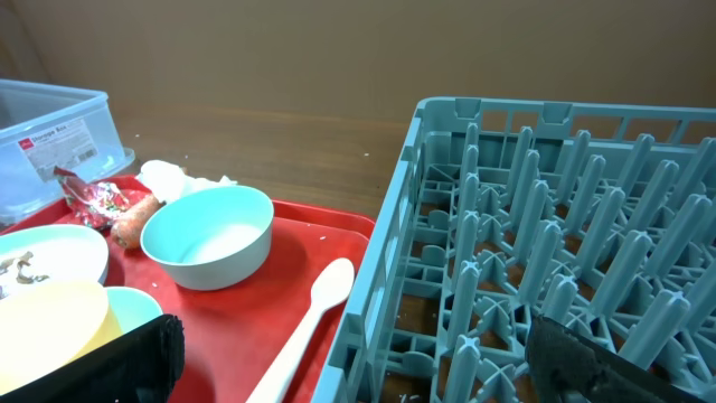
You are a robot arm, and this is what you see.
Distance of point column 67, row 183 from the lens?
[1] 25.1 cm
[2] 44.0 cm
[3] 77.3 cm
[4] 135.7 cm
[2] 44.0 cm
Judging by depth only, is point column 458, row 47 nearer to the viewer than point column 194, row 353?
[1] Yes
[2] No
[2] No
Depth of point column 550, row 357 from the viewer?
[1] 5.2 cm
[2] 8.4 cm
[3] 21.5 cm
[4] 13.4 cm
[2] 8.4 cm
